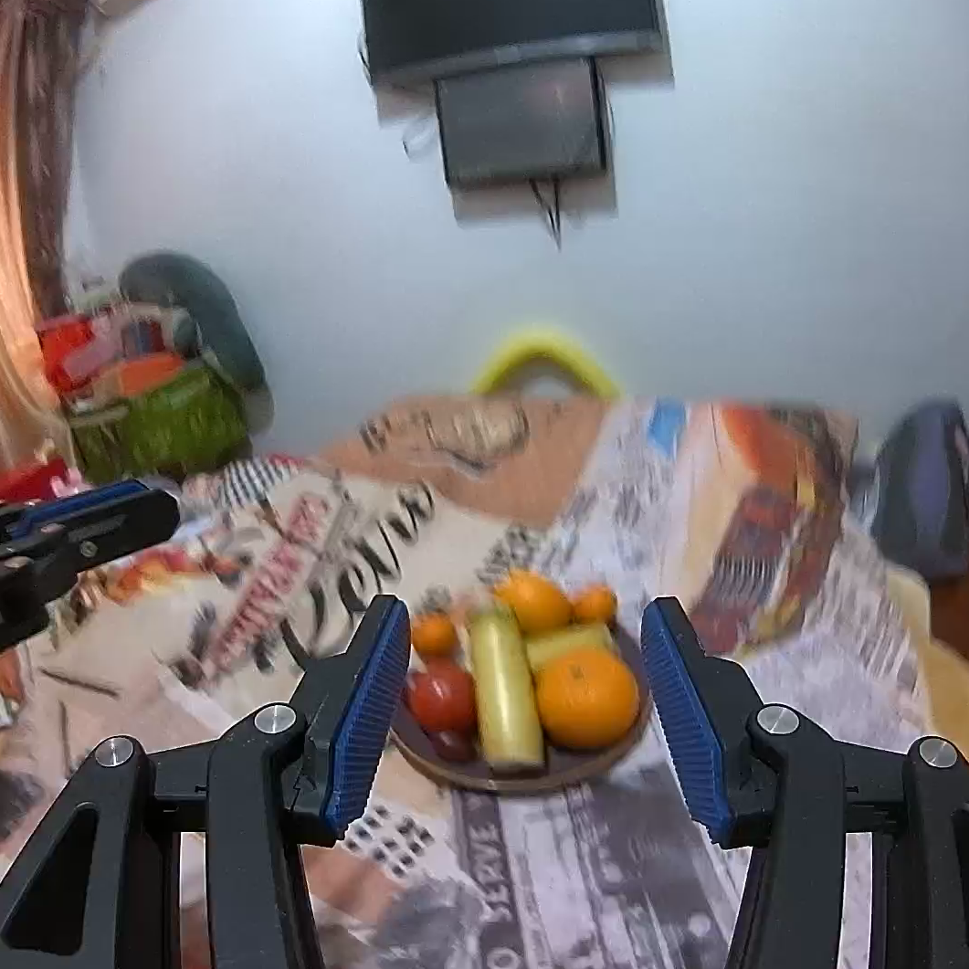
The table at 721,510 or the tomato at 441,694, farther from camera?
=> the table
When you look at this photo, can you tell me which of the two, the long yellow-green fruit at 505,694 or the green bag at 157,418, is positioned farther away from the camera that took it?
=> the green bag
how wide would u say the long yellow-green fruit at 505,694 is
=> 3.7 centimetres
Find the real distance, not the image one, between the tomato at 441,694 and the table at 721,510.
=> 33.3 centimetres
